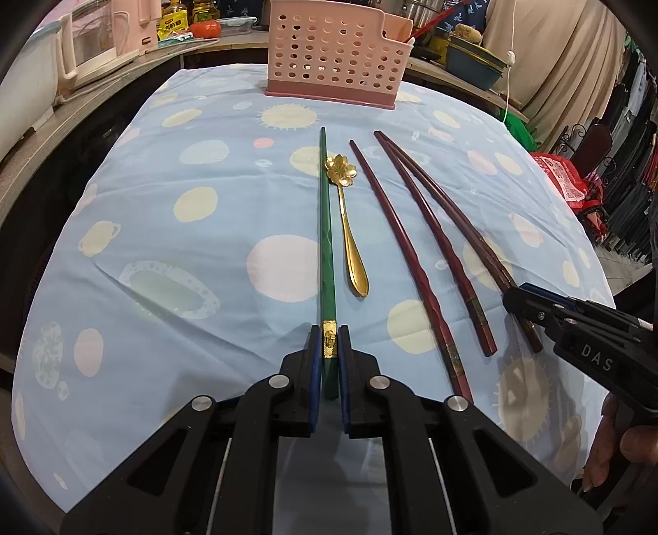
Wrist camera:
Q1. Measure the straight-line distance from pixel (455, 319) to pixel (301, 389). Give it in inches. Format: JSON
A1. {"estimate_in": 4.3}

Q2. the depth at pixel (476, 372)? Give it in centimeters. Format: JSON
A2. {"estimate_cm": 12.4}

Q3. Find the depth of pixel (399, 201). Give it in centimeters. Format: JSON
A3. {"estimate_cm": 19.0}

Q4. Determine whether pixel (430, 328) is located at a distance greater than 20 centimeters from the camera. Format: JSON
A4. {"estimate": false}

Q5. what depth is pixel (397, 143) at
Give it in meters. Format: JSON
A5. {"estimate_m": 0.242}

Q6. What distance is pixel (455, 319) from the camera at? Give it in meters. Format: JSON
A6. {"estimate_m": 0.141}

